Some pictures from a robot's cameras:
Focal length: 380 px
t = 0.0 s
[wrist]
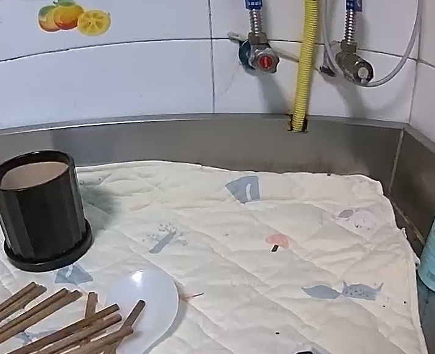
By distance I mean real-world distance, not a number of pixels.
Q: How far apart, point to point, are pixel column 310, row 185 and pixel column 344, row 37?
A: ~8.5 inches
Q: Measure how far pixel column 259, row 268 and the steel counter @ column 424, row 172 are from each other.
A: ~11.9 inches
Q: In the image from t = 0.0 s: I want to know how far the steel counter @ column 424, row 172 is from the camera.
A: ~19.5 inches
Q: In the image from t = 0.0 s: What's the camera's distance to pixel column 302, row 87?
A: ~20.2 inches
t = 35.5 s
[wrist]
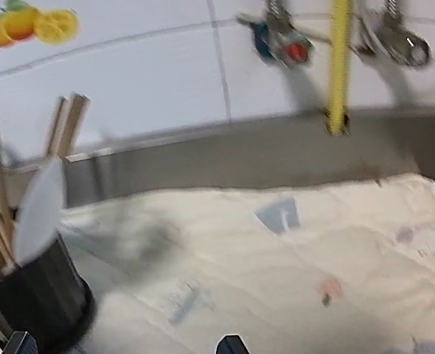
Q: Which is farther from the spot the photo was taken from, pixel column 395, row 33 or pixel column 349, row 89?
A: pixel column 349, row 89
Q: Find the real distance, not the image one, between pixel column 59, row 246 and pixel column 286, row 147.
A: ~10.2 inches
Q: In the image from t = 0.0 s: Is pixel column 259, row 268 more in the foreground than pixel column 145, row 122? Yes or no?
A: yes
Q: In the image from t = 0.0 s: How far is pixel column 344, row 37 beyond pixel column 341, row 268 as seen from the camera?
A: ~2.9 inches
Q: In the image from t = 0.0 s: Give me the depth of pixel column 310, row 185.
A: ~20.9 inches
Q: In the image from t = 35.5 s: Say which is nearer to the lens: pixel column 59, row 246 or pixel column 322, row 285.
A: pixel column 59, row 246
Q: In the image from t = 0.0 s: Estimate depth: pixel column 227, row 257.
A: ~16.7 inches
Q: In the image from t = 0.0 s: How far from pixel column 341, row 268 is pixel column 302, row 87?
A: ~9.8 inches
